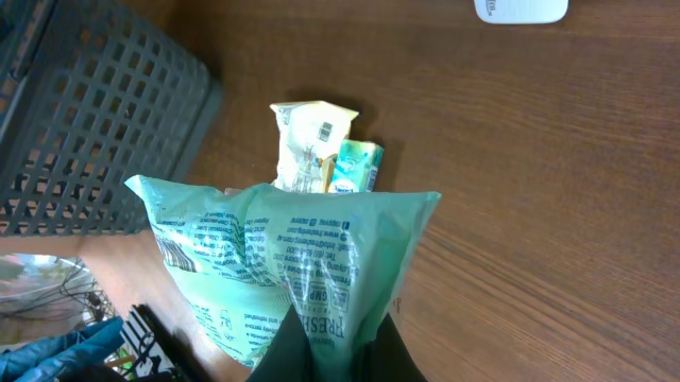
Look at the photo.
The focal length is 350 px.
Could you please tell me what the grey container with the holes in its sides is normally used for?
A basket like that is normally used for holding or storing things.

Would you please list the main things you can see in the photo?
I can see a teal printed packet, a cream wrapper, a small teal and white item, a grey basket, a wooden surface, some cables, blue material and part of a white object.

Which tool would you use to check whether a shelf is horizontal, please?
A spirit level.

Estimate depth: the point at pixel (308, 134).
460 millimetres

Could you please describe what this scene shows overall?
The photo looks down on a brown wooden surface, with a dark gripper at the bottom edge next to a crumpled pale teal packet covered in printed text. Behind it lie a cream-coloured wrapper and a small teal and white item, and a grey perforated basket stands at the left. Some cables and blue material can be seen in the lower left corner.

